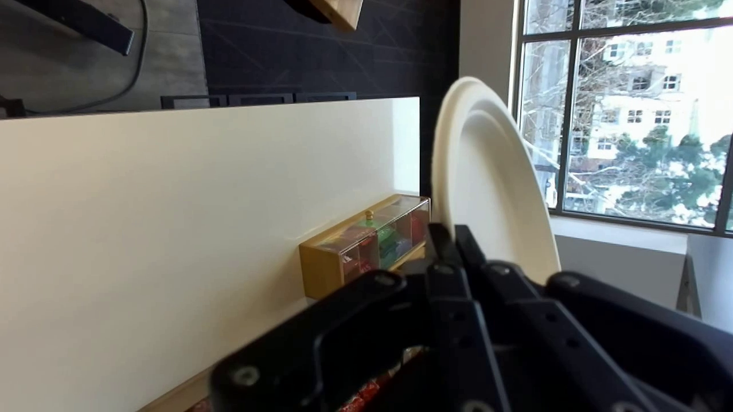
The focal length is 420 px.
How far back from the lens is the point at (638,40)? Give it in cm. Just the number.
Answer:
266.5
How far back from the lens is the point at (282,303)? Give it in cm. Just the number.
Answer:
76.5
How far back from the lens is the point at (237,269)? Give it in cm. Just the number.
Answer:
66.9
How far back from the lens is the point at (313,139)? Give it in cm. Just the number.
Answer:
77.1
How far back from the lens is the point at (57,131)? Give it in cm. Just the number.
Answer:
44.9
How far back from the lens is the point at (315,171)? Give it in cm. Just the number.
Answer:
78.8
